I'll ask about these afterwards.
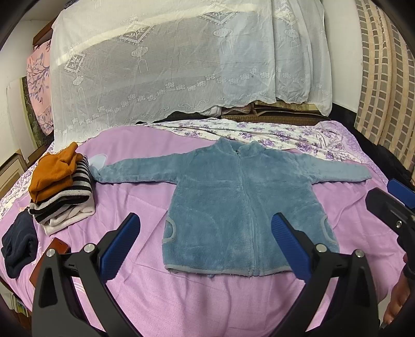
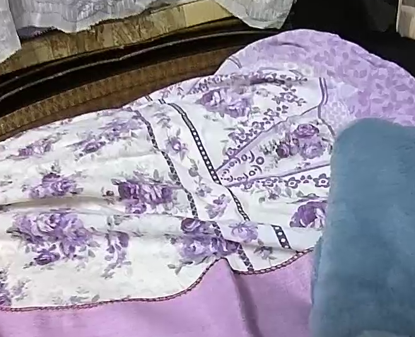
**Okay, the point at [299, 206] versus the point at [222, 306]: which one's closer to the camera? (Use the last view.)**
The point at [222, 306].

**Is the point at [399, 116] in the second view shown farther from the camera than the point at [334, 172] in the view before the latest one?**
No.

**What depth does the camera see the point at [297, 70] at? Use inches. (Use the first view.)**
Around 25.0 inches.

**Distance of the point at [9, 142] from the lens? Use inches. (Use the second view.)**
Around 16.0 inches.

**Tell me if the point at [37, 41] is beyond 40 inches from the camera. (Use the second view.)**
No.

